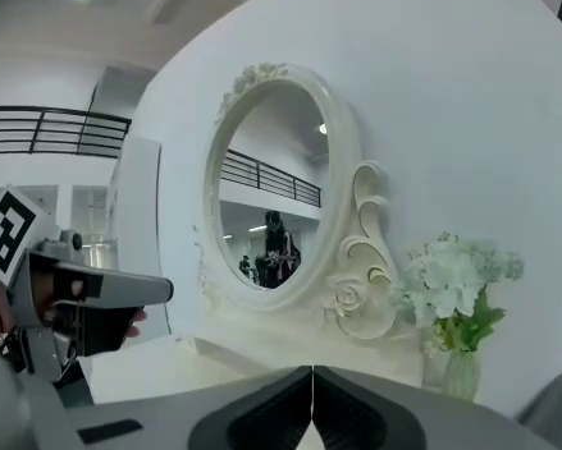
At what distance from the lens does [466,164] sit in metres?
0.238

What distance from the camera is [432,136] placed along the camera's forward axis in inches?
10.89

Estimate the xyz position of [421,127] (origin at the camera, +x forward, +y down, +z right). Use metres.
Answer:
(0.288, -0.189, 0.241)

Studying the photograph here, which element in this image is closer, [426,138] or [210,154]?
[426,138]

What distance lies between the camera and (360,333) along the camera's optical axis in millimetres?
284

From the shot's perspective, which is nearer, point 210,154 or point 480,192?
point 480,192

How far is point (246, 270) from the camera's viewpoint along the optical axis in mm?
549

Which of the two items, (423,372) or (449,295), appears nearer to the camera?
(449,295)

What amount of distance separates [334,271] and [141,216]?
1.151 metres

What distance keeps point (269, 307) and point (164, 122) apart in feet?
4.532

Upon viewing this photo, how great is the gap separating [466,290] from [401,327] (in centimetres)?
16.5

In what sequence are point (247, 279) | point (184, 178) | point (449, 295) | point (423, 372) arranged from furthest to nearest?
point (184, 178), point (247, 279), point (423, 372), point (449, 295)

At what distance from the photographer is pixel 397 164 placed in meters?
0.309

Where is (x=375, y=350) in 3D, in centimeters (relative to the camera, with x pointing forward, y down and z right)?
(26.0, 21.3, 16.0)

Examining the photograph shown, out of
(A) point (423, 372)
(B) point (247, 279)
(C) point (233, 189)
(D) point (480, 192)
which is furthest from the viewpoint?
(C) point (233, 189)

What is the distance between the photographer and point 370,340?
0.271m

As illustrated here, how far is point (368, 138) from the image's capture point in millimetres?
347

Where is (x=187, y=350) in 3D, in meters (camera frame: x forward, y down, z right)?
(0.504, 0.374, -0.307)

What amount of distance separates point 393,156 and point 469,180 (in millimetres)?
136

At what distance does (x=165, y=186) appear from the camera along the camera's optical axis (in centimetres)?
101.3

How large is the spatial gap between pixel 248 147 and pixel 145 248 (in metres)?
0.871

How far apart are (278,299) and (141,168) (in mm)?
1178

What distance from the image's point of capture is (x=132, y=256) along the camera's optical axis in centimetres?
97.4
